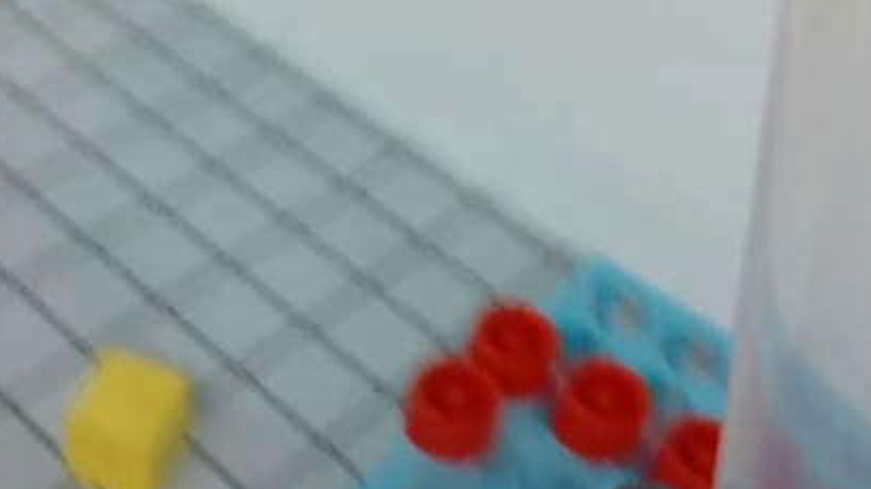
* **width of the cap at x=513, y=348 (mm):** 27
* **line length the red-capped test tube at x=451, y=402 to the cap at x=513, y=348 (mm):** 38
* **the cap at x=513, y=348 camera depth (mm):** 434
